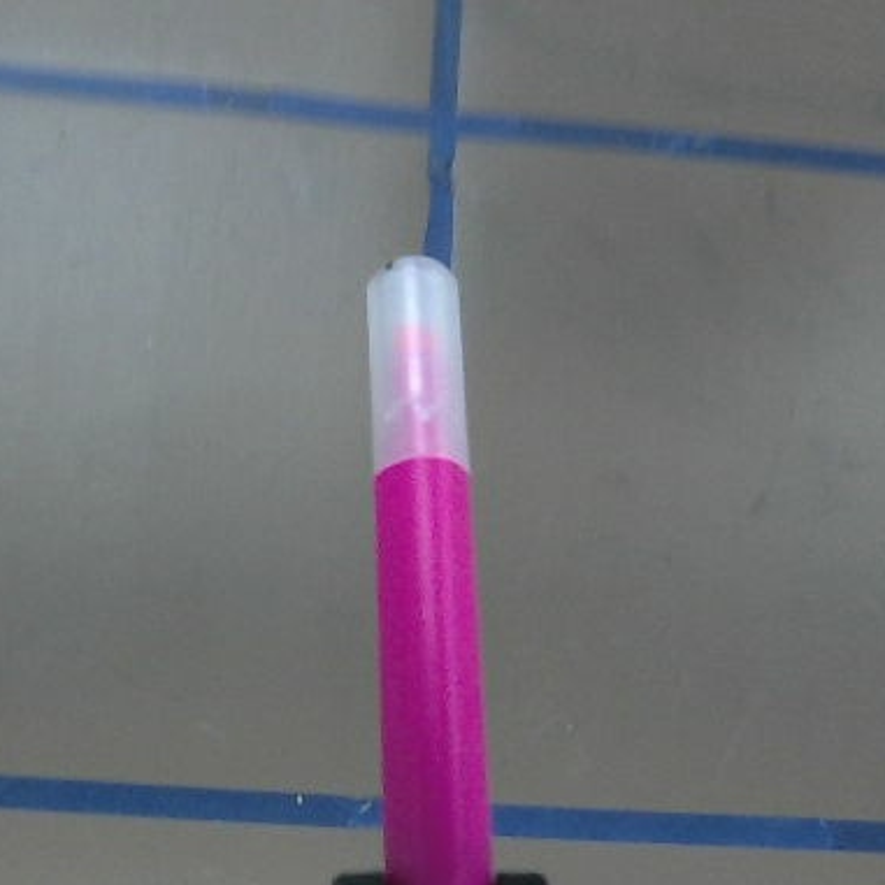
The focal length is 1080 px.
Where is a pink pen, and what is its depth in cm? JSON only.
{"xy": [440, 876], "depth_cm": 14.7}
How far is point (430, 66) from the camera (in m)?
0.389
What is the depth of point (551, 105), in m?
0.390
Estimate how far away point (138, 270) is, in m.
0.367
